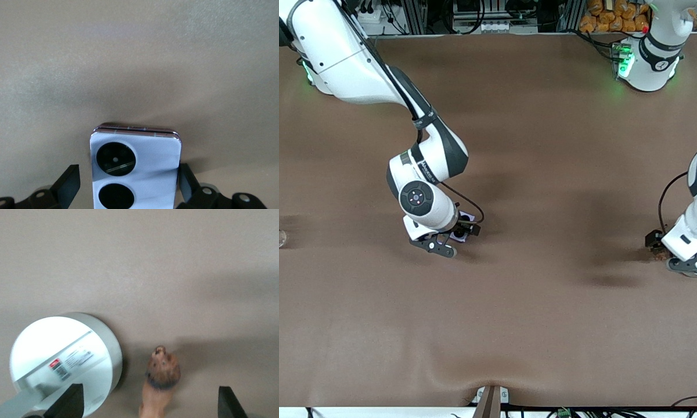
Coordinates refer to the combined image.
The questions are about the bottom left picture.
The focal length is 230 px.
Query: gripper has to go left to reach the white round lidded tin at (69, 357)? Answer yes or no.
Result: yes
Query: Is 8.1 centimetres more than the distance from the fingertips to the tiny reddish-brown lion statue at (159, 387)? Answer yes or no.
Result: yes
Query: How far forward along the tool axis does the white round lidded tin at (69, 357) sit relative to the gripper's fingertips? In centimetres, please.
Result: 9.2
